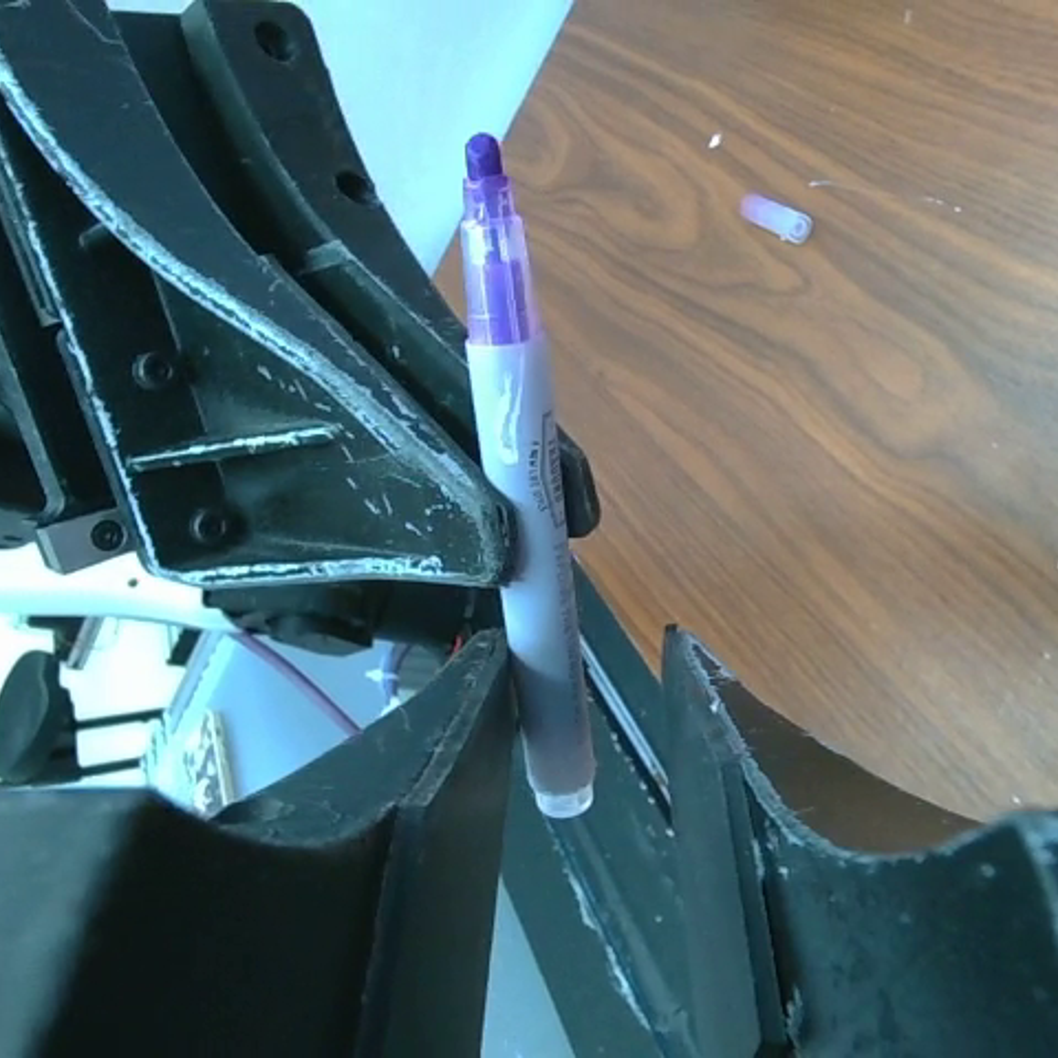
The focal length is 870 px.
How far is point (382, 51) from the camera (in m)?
0.587
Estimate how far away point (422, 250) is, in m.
0.681
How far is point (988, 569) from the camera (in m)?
0.303
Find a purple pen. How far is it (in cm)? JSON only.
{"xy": [505, 351], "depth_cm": 11.4}
